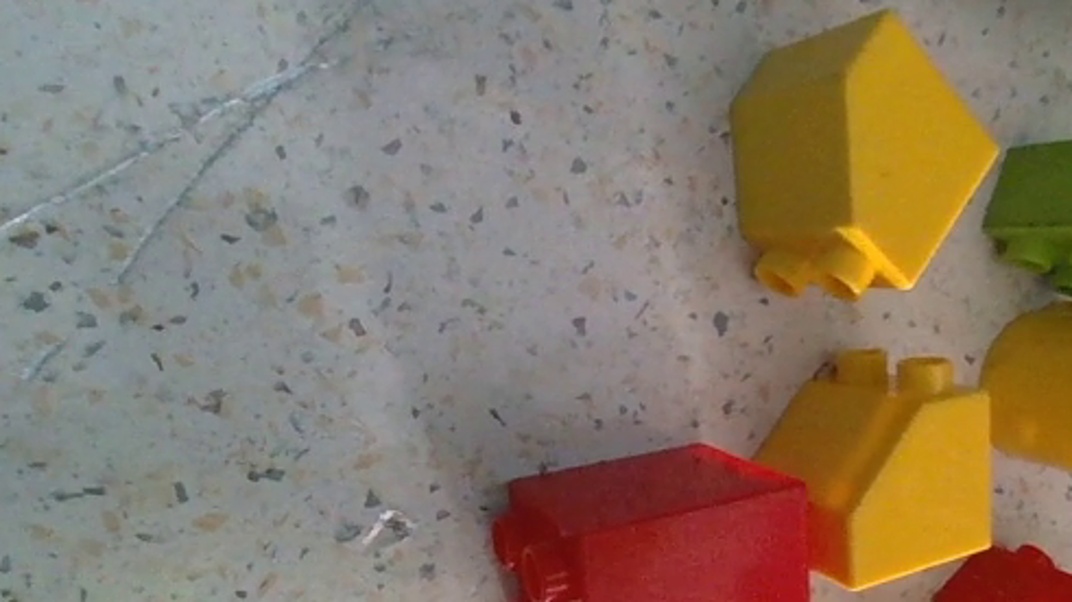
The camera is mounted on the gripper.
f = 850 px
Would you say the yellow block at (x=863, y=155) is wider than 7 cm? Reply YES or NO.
NO

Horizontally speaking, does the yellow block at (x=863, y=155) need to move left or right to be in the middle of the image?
Left

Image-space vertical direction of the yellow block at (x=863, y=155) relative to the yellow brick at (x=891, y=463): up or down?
Up

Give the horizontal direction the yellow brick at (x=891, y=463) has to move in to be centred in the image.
Left

